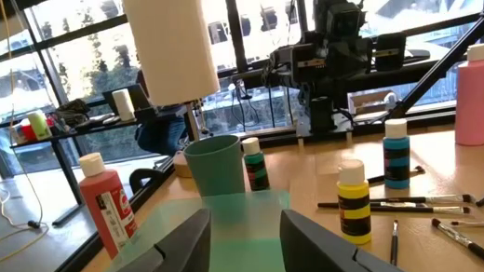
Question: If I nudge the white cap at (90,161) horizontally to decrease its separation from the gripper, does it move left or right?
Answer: right

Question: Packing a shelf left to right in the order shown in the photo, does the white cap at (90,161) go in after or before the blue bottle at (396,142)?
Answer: before

